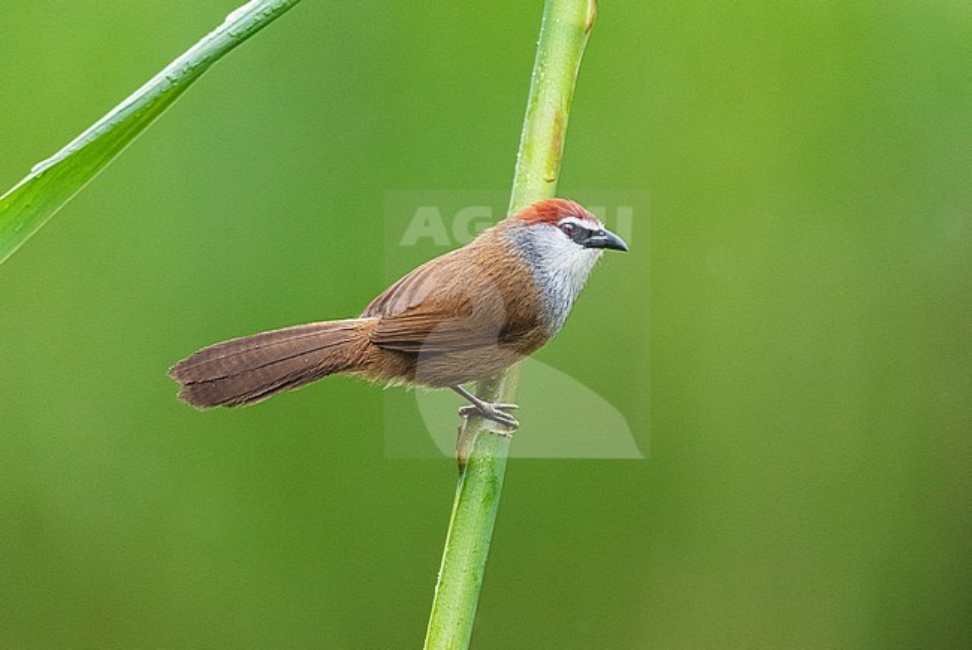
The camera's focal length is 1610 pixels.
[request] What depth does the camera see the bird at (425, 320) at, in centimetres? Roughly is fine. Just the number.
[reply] 57
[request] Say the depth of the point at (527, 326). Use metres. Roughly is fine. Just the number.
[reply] 0.53
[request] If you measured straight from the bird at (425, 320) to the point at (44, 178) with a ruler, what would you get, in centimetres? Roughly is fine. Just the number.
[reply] 16
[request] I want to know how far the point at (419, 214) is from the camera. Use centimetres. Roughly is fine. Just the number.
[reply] 53
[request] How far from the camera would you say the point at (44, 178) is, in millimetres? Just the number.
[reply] 458
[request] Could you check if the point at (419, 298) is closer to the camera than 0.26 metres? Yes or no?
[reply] no
